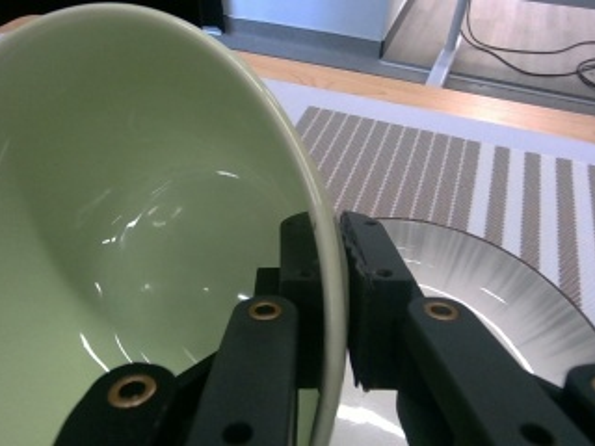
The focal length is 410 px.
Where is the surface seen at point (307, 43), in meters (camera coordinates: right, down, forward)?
(0.046, -0.812, 1.822)

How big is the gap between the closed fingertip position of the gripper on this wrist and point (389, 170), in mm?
215

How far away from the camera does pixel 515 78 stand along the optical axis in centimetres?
163.3

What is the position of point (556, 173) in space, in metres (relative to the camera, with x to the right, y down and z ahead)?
(0.198, -0.038, 0.308)

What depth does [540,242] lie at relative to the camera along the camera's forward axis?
264mm

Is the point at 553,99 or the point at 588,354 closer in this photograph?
the point at 588,354

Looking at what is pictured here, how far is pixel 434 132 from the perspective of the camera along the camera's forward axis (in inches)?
13.54

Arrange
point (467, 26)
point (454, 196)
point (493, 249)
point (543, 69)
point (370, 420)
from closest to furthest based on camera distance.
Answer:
point (370, 420), point (493, 249), point (454, 196), point (543, 69), point (467, 26)

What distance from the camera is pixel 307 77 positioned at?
432 mm

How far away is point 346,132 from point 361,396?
21.9 cm

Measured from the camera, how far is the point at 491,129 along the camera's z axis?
346 millimetres

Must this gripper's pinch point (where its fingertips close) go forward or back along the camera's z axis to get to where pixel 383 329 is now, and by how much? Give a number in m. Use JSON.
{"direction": "back", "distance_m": 0.041}

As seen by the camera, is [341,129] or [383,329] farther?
[341,129]

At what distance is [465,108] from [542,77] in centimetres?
158.6

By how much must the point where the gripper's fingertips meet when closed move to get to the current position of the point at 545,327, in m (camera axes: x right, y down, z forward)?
(0.118, 0.047, 0.092)

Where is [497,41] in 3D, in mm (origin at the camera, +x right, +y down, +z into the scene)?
(919, -834, 1853)

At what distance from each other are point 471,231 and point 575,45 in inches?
81.72

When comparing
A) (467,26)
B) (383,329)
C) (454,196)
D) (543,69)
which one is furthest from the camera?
(467,26)

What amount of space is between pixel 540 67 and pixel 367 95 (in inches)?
66.01

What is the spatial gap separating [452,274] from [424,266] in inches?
0.62

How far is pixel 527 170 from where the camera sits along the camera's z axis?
310mm

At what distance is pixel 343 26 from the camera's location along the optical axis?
1719 millimetres

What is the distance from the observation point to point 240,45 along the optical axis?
1.835 m

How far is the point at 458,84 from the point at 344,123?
1470 millimetres

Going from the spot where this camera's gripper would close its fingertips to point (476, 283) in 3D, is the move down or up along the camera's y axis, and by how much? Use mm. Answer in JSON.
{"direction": "down", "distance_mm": 27}

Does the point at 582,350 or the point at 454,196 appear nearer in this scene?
the point at 582,350

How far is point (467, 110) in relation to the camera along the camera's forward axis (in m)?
0.385
